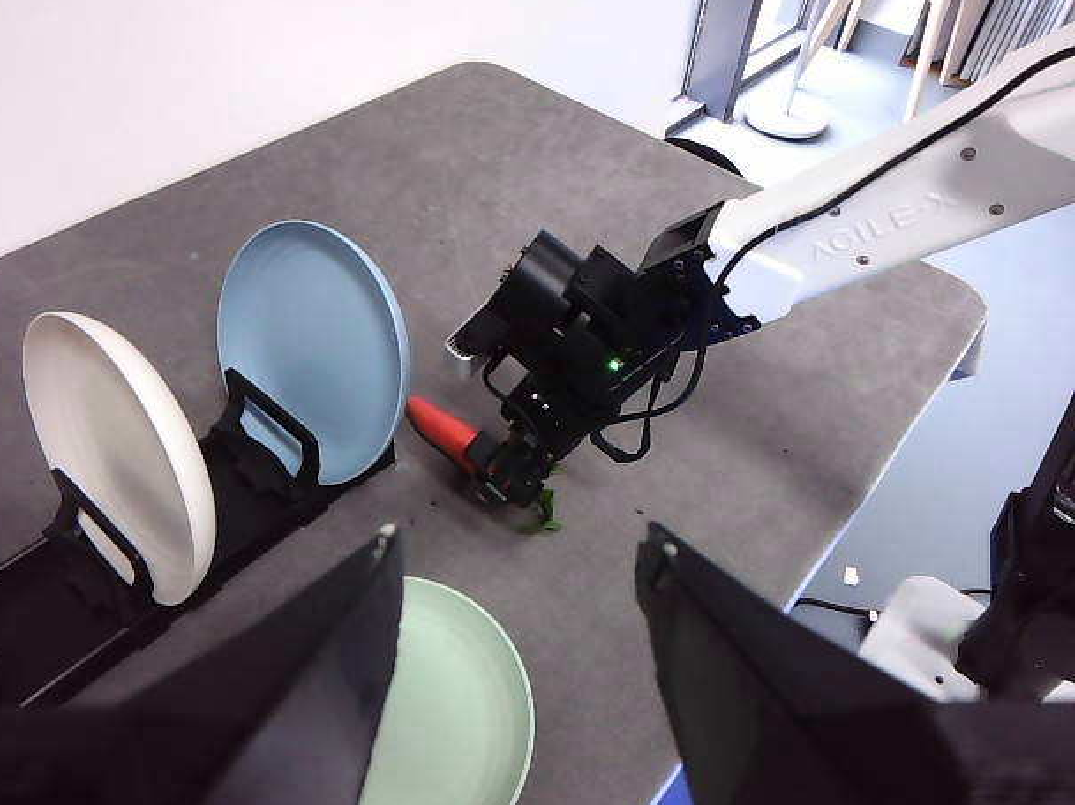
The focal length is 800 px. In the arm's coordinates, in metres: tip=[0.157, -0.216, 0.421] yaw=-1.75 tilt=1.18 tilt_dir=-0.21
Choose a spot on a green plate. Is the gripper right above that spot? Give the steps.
Green plate: at (452, 749)
Going straight down, the gripper lands: below the picture
Offset right in the picture ≈ -0.015 m
Offset up in the picture ≈ 0.135 m
Picture right, in the arm's axes = (cos(yaw), sin(yaw)) = (cos(-1.75), sin(-1.75)) = (-0.178, -0.984)
Picture up, in the arm's axes = (-sin(yaw), cos(yaw)) = (0.984, -0.178)
Move = offset right × picture right + offset up × picture up = -0.015 × (-0.178, -0.984) + 0.135 × (0.984, -0.178) = (0.136, -0.009) m
Goal = tip + move = (0.157, -0.216) + (0.136, -0.009) = (0.293, -0.225) m
Distance to move = √(0.136² + (-0.009)²) = 0.136 m
Lined up (within 0.02 m)? 0.136 ≥ 0.02, so no
